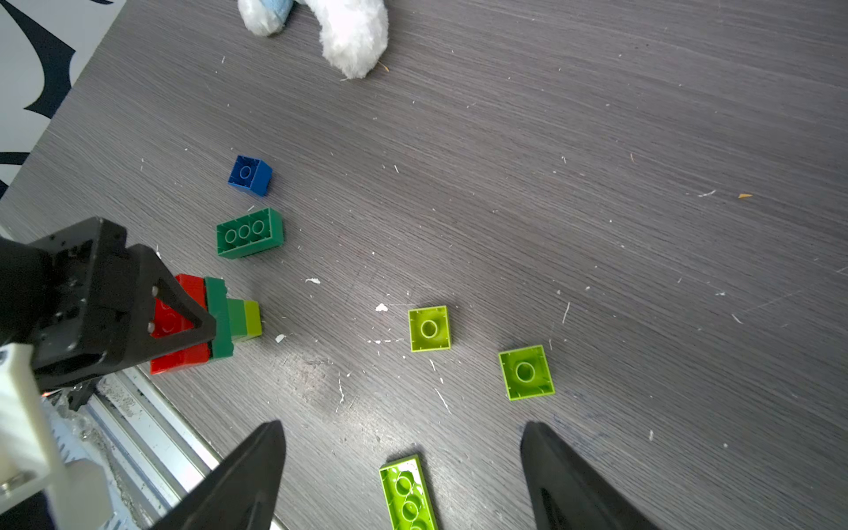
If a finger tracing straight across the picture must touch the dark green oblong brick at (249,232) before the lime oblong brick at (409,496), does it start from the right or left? left
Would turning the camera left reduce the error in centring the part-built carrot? yes
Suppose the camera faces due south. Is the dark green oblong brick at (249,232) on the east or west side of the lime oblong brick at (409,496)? east
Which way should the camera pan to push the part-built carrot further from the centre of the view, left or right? right
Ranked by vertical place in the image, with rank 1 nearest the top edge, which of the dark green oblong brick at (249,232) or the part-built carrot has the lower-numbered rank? the dark green oblong brick
